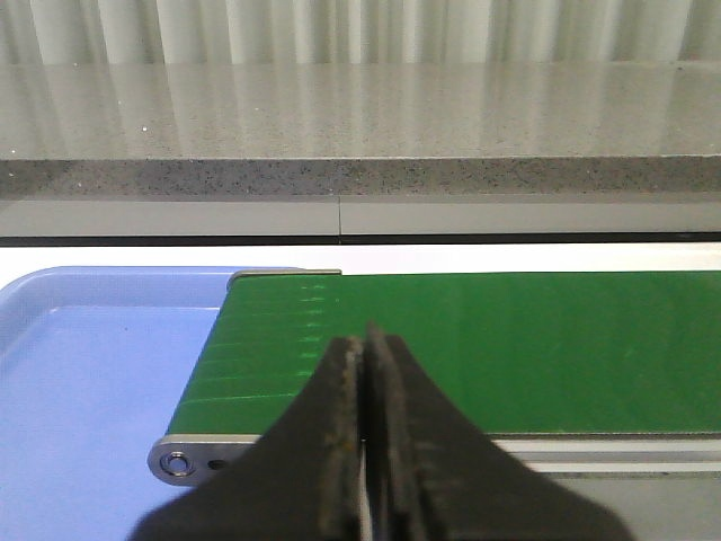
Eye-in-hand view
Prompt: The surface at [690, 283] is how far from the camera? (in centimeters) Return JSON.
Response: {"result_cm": 36.6}

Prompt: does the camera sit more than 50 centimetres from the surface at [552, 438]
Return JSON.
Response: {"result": false}

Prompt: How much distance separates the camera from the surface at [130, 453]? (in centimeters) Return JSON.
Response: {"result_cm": 33.0}

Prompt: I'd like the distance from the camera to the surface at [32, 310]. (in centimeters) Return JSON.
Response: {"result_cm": 45.1}

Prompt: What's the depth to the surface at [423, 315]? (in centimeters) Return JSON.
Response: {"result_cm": 33.8}

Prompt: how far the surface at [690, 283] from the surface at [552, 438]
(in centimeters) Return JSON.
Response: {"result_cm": 18.4}

